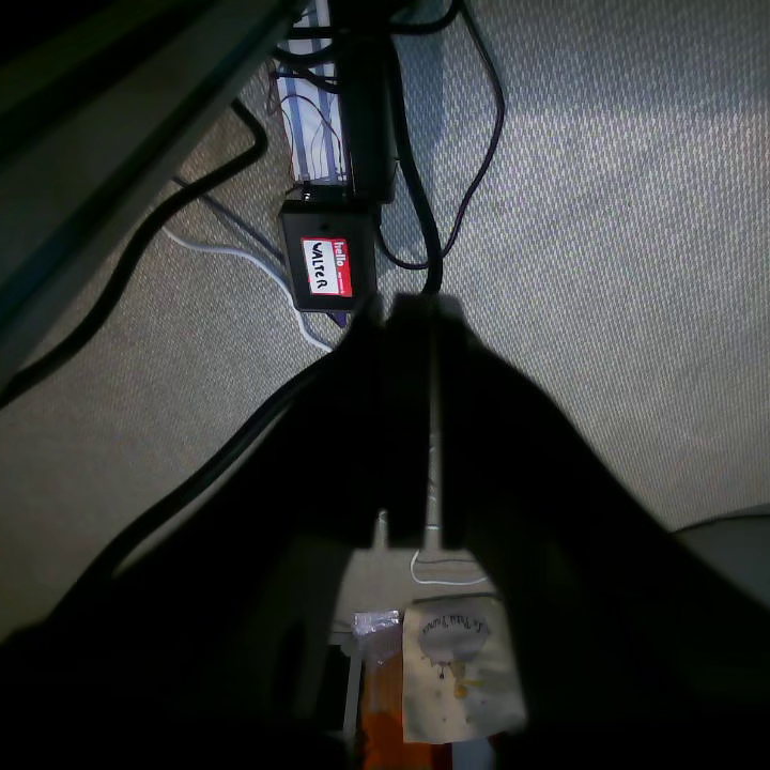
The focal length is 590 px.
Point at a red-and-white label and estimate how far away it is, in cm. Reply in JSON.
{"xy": [325, 268], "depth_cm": 60.1}
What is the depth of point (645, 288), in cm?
68.5
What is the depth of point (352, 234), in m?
0.577
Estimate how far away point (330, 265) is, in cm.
59.8
